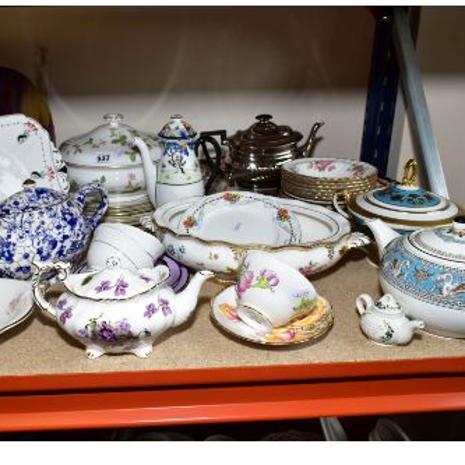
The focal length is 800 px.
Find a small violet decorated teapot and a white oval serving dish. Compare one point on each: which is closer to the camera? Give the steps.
Small violet decorated teapot: at (117, 306), depth ~ 99.8 cm
White oval serving dish: at (246, 236), depth ~ 121.4 cm
Compare the depths: 99.8 < 121.4
Closer: small violet decorated teapot
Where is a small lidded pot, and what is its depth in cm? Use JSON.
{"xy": [404, 205], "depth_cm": 117.0}
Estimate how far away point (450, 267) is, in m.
1.004
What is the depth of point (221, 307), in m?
1.094
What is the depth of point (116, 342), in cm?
100.7
